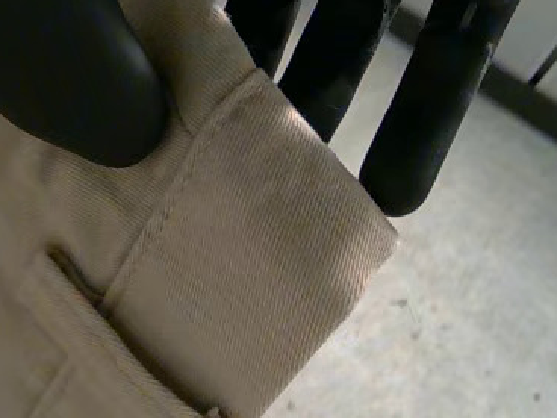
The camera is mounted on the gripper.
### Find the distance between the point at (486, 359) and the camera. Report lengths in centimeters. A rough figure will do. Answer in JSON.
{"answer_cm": 81}

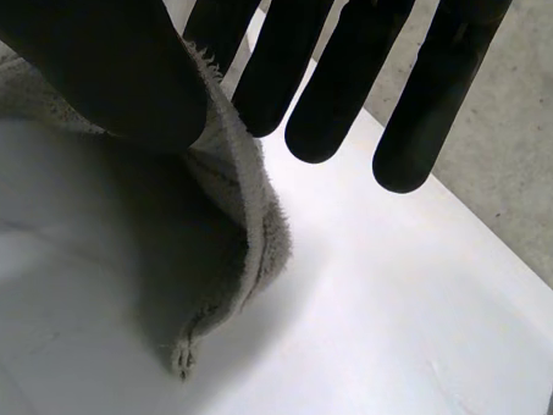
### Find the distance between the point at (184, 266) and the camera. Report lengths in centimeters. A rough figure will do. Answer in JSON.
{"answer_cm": 19}

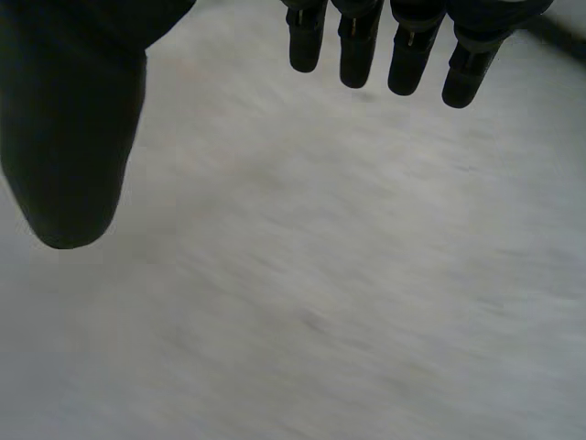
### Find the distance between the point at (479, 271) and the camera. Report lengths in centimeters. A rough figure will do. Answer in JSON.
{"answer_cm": 67}

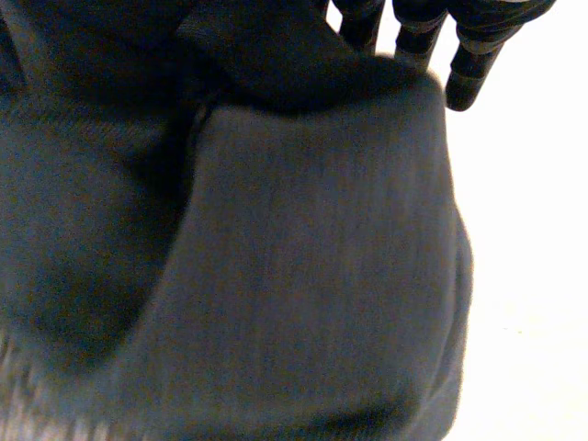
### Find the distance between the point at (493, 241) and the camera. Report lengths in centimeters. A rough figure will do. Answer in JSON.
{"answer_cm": 53}

